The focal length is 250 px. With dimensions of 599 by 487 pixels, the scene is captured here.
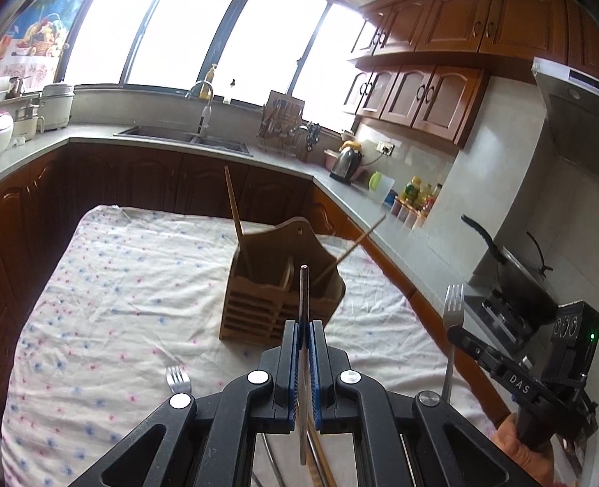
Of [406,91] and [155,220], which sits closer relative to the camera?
[155,220]

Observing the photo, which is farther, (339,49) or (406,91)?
(339,49)

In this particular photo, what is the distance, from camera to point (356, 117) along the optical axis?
2092mm

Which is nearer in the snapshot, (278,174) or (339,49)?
(278,174)

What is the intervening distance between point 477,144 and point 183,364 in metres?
1.30

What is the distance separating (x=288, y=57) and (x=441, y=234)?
1.98 metres

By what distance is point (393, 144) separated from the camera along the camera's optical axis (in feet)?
5.83

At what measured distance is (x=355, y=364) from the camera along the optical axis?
395mm

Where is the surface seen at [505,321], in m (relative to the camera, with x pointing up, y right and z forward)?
(-0.236, 0.647, 0.586)

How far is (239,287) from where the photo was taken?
1.026ft

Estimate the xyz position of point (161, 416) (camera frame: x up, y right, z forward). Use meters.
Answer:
(-0.047, -0.038, 0.052)

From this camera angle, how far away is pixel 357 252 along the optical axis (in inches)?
30.66

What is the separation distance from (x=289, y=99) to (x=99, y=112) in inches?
61.67

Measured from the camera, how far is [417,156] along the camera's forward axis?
1.56 meters

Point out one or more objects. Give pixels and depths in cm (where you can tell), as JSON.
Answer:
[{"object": "wooden holder", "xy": [275, 306], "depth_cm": 32.3}, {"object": "metal chopstick", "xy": [303, 294]}, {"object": "cloth-covered counter", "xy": [115, 270], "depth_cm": 38.4}]

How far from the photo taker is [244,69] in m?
1.85

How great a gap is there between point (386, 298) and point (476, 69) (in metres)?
1.16

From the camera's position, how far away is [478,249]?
0.90m
